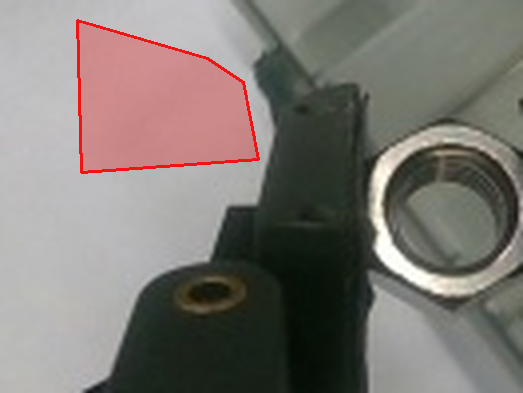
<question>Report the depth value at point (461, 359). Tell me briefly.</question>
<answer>7.0 inches, roughly.</answer>
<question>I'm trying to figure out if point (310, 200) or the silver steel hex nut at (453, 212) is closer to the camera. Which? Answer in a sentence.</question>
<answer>Point (310, 200) is the nearer one.</answer>
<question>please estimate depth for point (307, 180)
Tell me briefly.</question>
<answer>Roughly 3.4 inches.</answer>
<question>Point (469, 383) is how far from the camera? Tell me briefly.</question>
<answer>Somewhere near 6.9 inches.</answer>
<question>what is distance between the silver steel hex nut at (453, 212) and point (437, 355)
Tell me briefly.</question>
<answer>Estimated: 1.3 inches.</answer>
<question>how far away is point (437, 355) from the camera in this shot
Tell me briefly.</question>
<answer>7.1 inches, roughly.</answer>
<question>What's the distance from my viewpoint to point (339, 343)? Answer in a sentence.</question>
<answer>It's 3.1 inches away.</answer>
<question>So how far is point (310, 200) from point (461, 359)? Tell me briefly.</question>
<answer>About 4.3 inches apart.</answer>
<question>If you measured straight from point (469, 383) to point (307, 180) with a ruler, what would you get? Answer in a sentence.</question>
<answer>It comes to 4.1 inches.</answer>
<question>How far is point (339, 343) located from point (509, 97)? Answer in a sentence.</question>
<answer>I get 5.2 inches.</answer>
